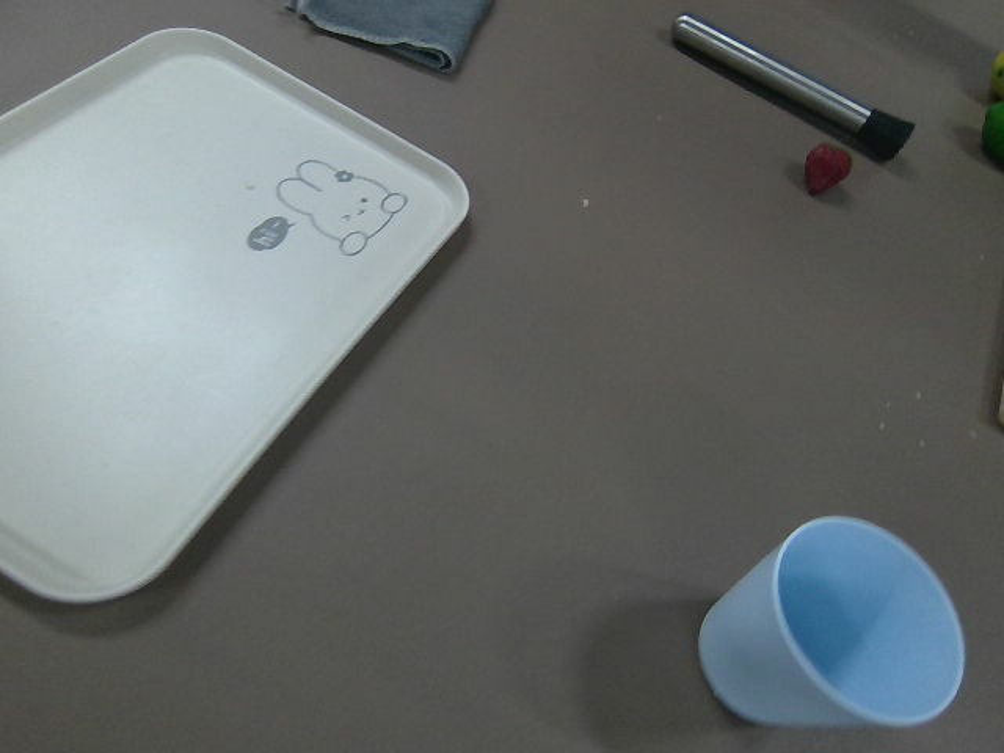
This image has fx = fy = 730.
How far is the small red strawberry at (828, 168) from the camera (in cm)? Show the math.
Real size ≈ 3.1 cm
Edges: (828, 145), (828, 189)
Size in the image = 189 − 145 = 44 px
Depth = focal length × real size / size in the image = 730 × 3.1 / 44 = 51.4 cm
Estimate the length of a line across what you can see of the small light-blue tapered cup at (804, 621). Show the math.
Real size ≈ 9.7 cm
Edges: (705, 621), (959, 621)
Size in the image = 959 − 705 = 254 px
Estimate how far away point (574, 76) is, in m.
0.541
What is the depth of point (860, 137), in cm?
58.0
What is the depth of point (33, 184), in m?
0.370
